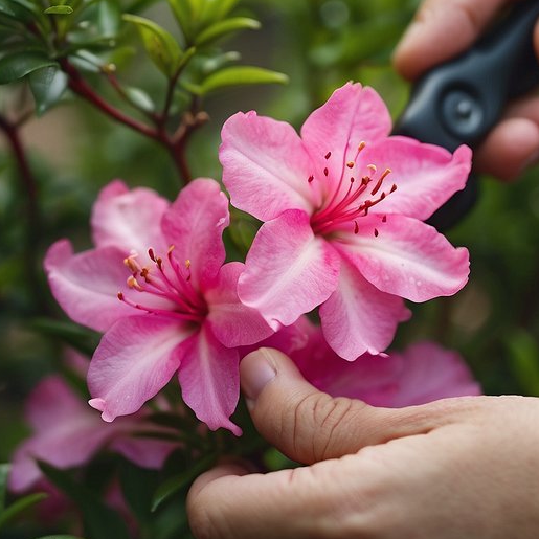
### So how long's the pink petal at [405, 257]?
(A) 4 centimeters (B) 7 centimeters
A

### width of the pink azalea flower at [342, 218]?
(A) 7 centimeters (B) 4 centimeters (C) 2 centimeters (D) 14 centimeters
A

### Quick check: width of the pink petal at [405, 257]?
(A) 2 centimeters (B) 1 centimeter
A

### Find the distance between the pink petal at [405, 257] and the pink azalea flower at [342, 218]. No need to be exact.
2 centimeters

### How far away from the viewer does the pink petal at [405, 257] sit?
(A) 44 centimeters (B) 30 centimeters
A

